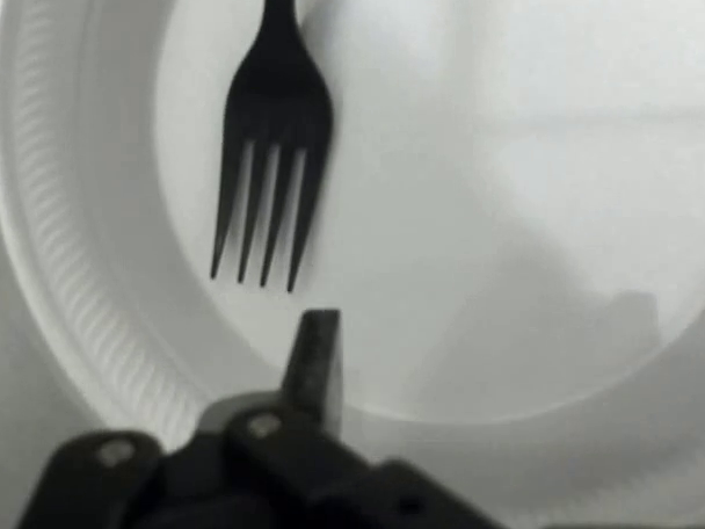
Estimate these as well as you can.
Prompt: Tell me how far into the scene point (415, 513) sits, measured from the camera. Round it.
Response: About 9 centimeters

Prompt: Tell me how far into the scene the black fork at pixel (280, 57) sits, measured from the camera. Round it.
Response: About 21 centimeters

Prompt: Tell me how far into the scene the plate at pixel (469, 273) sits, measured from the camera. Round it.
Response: About 21 centimeters

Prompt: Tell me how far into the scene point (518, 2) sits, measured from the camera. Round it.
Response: About 20 centimeters

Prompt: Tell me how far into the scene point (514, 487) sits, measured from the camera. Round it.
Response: About 21 centimeters

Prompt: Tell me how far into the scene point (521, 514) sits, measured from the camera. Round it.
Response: About 21 centimeters

